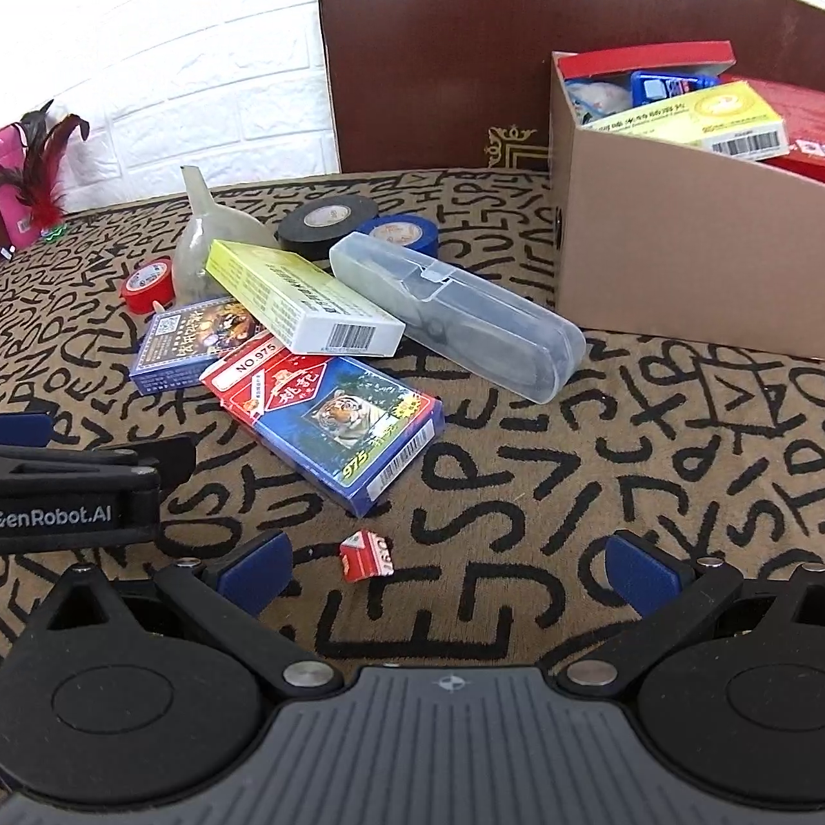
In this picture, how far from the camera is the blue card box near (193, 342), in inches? 10
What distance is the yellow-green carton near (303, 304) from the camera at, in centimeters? 21
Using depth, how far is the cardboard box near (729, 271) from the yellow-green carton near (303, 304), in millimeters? 220
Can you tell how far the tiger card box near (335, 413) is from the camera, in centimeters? 21
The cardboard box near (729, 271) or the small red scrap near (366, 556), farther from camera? cardboard box
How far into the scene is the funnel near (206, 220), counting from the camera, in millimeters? 277
